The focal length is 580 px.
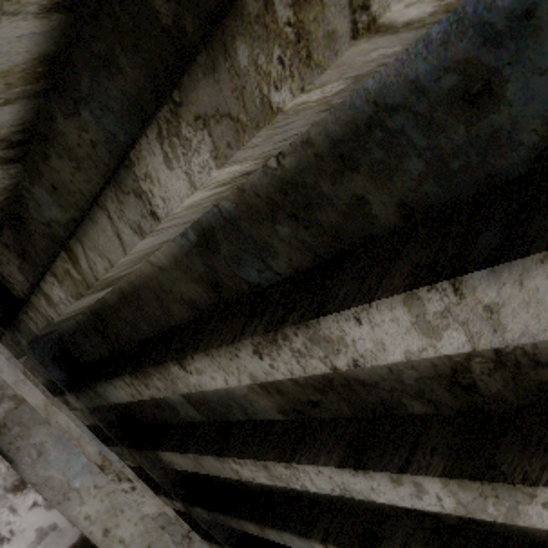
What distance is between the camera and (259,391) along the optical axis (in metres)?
2.14

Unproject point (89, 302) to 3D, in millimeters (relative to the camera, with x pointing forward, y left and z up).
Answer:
(2518, 818, -139)

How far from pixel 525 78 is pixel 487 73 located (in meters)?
0.05

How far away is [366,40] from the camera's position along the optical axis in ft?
2.69

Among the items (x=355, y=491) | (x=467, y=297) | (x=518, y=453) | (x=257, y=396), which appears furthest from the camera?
(x=257, y=396)

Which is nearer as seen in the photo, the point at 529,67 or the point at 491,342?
the point at 529,67

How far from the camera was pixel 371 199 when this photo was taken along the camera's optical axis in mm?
1198

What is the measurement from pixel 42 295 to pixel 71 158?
2.73 feet

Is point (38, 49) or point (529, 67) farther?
point (38, 49)

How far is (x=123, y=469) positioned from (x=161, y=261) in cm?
165

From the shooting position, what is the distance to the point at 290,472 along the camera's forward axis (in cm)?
202

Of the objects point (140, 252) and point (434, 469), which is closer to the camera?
point (434, 469)

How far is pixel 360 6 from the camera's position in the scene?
0.77 metres

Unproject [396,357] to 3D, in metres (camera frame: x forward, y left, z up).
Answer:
(1.19, -0.25, -0.18)

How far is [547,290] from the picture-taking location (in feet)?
2.84

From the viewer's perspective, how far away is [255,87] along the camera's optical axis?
961 millimetres

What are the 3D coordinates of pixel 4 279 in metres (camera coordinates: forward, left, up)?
(3.30, 1.57, -0.04)

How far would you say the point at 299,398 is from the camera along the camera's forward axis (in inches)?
77.6

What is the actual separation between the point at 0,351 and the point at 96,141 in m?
1.68

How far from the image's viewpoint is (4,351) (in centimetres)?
289

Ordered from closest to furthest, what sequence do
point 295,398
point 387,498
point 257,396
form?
point 387,498 → point 295,398 → point 257,396

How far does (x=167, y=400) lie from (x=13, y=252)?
1.07 m

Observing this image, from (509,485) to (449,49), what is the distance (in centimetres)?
88
